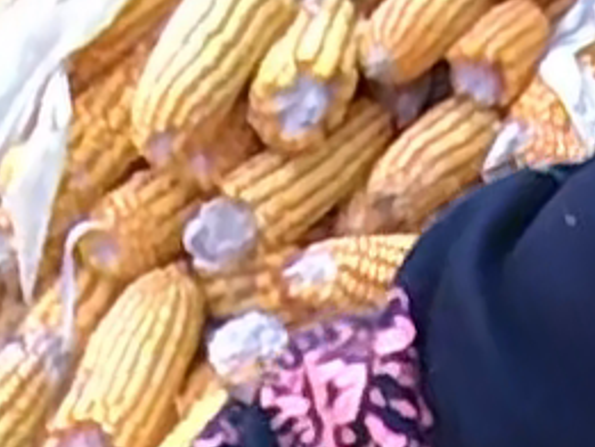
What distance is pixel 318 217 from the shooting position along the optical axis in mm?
708

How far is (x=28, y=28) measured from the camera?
698mm

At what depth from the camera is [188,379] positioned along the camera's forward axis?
699 mm

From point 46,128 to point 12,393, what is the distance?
0.12 meters

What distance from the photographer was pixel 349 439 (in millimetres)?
284

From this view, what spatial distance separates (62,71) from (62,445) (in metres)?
0.17

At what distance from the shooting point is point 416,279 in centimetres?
30.2

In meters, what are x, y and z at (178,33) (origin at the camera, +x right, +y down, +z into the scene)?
(-0.050, -0.081, 0.655)

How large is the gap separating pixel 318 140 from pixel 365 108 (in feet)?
0.13

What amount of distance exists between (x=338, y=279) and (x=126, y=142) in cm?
12.1

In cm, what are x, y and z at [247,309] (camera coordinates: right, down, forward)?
(-2.3, 4.0, 70.0)

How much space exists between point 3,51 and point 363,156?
0.17 metres

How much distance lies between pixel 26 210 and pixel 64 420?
9.5 cm

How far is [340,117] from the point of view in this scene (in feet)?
2.29

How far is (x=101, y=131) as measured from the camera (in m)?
0.69

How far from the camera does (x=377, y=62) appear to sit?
0.71 m

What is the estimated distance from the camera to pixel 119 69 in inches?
27.63

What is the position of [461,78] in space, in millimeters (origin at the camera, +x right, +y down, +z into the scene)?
(80, -71, 729)
